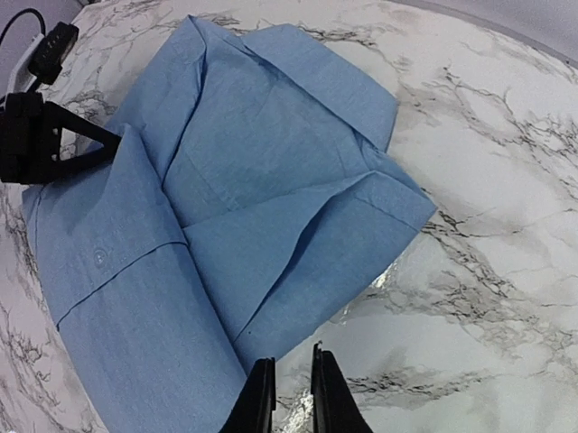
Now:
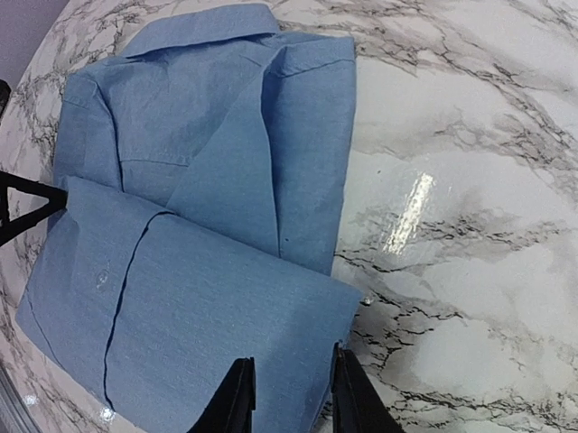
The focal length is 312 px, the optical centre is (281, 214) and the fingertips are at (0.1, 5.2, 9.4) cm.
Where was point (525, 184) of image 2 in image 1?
[452, 341]
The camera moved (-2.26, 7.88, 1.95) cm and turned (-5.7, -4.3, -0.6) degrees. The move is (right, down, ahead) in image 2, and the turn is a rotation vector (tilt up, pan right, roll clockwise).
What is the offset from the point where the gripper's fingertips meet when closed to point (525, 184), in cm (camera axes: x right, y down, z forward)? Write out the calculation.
In image 1: (452, 341)
Lens distortion: too large to triangulate
Estimated depth ≈ 13.7 cm
Right of the camera ≈ 13.6 cm
Down from the camera ≈ -1.7 cm
From the fingertips = (right, down, depth) − fingertips = (13.6, -1.7, 13.7) − (0.1, 5.2, 9.4) = (13.5, -6.9, 4.3) cm
Would the fingertips close on that exact spot? no
